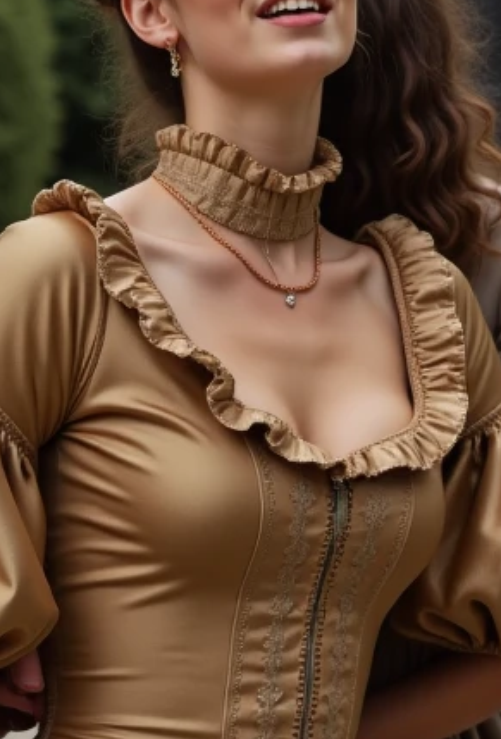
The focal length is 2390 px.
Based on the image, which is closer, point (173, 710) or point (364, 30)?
point (173, 710)

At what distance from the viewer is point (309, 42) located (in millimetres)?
2166

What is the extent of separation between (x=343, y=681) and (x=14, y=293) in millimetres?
475

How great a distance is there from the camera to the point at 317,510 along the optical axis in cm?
212

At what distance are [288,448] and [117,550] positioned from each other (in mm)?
176

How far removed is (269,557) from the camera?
2.11 meters

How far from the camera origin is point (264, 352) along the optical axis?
7.20ft

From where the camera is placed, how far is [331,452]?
2.16m

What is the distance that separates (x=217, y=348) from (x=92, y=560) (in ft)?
0.73

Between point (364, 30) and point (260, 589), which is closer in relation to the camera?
point (260, 589)

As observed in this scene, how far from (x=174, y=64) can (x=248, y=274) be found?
217mm

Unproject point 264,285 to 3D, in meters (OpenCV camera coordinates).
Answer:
(0.01, -0.08, 2.24)

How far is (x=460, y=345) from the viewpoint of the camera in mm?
2274

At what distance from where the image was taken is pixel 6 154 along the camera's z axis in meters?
10.6

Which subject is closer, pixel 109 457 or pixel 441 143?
pixel 109 457

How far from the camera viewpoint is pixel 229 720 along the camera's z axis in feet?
6.99

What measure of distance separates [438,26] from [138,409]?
0.67 metres

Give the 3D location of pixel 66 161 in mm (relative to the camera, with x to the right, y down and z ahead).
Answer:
(-1066, -1204, 13909)

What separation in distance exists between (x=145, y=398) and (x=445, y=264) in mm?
406

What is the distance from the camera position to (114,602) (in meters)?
2.12

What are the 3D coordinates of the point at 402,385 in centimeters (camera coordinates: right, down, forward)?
(14, 1, 228)
